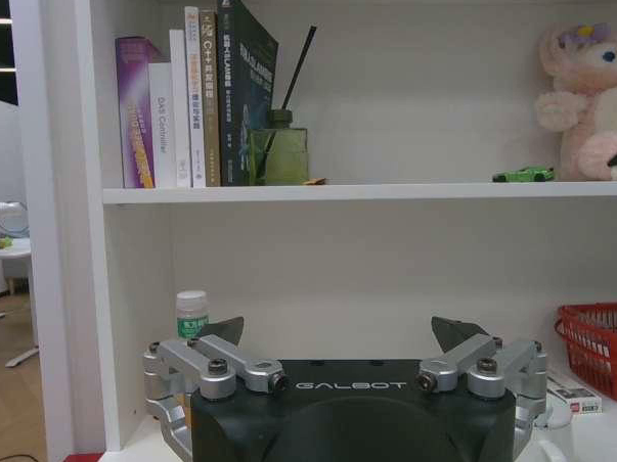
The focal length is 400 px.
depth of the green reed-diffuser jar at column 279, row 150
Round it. around 60cm
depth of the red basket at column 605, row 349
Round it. around 61cm
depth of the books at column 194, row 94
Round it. around 54cm
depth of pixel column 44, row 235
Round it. around 74cm
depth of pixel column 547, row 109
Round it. around 62cm
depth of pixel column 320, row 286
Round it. around 75cm
